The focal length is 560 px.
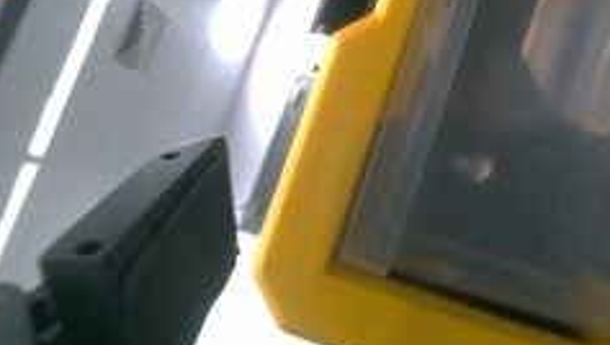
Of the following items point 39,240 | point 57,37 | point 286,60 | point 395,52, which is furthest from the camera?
point 286,60

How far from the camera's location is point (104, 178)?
2759 mm

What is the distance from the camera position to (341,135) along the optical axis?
0.421ft

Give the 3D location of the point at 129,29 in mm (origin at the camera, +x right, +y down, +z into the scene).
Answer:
(-752, -631, 2542)

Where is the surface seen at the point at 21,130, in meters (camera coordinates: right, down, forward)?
(-1.028, -0.164, 2.233)

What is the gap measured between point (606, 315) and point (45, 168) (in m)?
2.516

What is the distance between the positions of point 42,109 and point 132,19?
0.552 meters

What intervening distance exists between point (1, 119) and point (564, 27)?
229.6 centimetres

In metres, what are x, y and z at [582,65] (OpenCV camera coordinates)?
(0.069, -0.027, 0.129)

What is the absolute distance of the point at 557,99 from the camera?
0.130m

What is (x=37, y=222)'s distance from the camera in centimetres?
247.5

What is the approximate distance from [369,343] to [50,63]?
2.345 m

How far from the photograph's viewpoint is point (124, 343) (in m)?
0.070

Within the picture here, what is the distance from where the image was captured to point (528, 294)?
0.133m

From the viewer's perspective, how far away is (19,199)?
232.6 cm

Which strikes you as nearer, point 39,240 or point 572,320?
point 572,320

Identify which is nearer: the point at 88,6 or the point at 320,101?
the point at 320,101

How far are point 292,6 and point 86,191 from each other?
64.97 inches

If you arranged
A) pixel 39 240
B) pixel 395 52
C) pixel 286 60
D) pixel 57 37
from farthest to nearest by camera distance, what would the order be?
pixel 286 60 > pixel 39 240 > pixel 57 37 > pixel 395 52

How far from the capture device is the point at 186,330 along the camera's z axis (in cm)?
8.5

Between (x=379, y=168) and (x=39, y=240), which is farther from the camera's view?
(x=39, y=240)

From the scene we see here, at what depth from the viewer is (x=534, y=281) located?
5.21 inches

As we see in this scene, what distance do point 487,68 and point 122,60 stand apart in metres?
2.623
